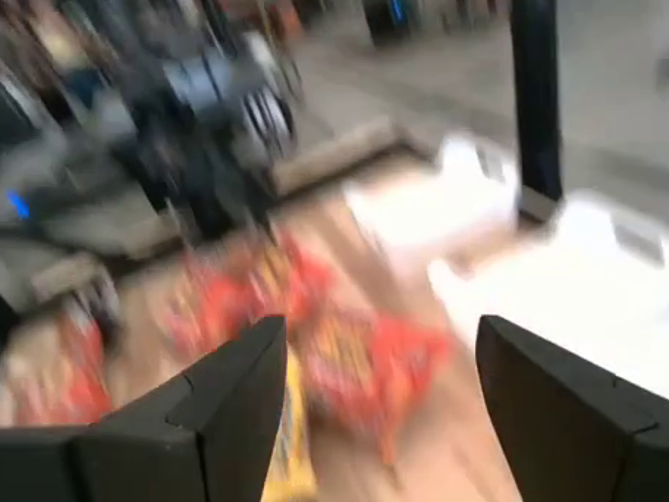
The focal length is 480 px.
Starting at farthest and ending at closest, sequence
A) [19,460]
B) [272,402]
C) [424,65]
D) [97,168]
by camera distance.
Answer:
[424,65] → [97,168] → [272,402] → [19,460]

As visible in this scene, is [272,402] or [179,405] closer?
[179,405]

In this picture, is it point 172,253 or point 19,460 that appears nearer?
point 19,460

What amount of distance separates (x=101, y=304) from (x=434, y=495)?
1.809 ft

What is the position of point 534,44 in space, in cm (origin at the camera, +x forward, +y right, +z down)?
(157.7, 67.4, -69.3)

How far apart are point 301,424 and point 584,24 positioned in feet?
14.235

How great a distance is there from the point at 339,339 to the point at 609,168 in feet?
6.954

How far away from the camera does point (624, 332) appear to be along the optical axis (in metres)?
0.412

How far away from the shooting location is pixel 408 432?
408 mm

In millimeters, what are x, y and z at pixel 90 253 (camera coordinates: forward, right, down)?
(805, -416, 4)

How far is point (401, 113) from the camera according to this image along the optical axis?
120.04 inches

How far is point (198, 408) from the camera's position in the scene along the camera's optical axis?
0.206 ft

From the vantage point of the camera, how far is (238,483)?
71 millimetres

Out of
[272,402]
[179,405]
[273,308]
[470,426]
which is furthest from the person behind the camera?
[273,308]

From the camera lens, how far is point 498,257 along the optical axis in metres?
0.552

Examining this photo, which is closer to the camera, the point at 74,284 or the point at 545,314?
the point at 545,314

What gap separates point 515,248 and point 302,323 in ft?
0.871

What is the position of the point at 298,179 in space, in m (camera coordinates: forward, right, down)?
(0.890, -0.067, -0.133)

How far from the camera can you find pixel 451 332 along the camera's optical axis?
484mm

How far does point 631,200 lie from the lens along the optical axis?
1.891 metres

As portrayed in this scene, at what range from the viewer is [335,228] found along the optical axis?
704 millimetres

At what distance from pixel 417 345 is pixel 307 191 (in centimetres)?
48.6
